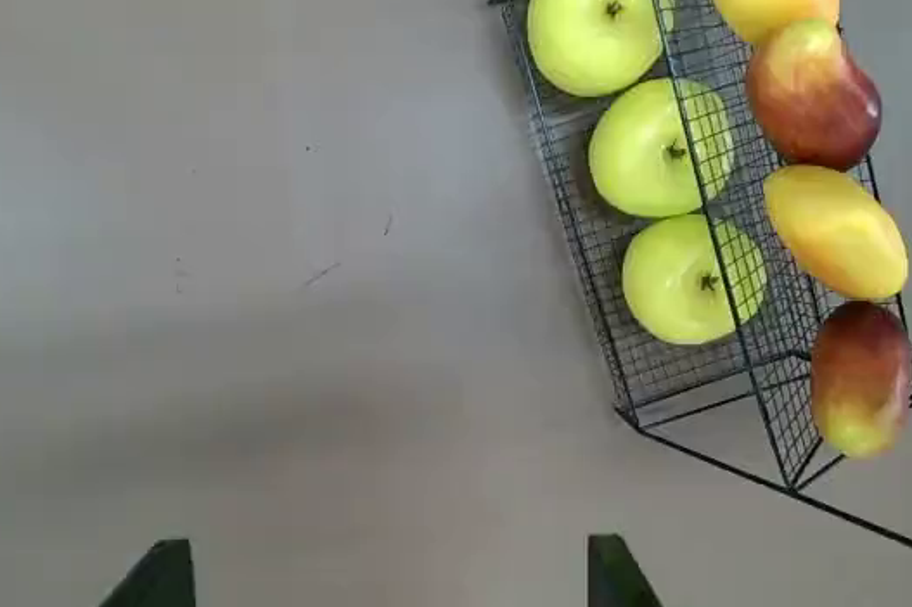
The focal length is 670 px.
How far is the green apple @ <594, 37> beyond where the jaws currently end, along the gripper axis in cm? A rough figure will do. 36
In which direction and by how much should the end effector translate sideways to align with the green apple @ <594, 37> in cm? A rough figure will do. Count right as positive. +13
Find how much the green apple @ <594, 37> is above or below the end effector axis, per the wrist camera. Measure in cm. A rough figure will do. Count down as positive. -21
